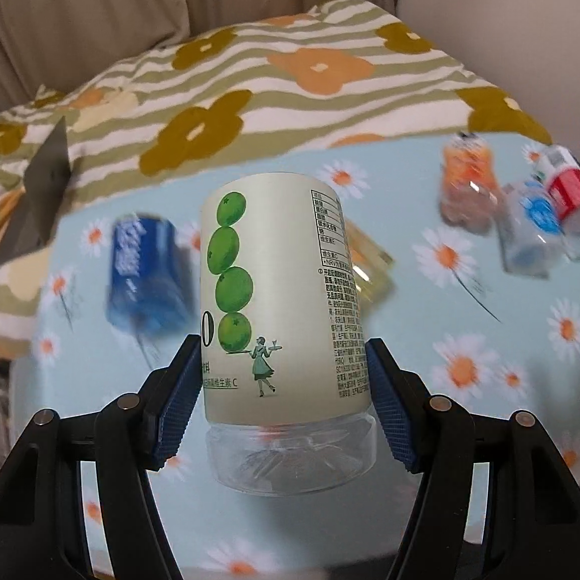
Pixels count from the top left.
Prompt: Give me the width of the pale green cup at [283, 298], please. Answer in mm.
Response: 53 mm

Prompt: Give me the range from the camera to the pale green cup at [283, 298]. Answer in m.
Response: 0.090 m

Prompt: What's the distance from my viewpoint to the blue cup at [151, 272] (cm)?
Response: 21.7 cm

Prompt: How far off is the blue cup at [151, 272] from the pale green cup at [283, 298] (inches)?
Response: 6.4 in

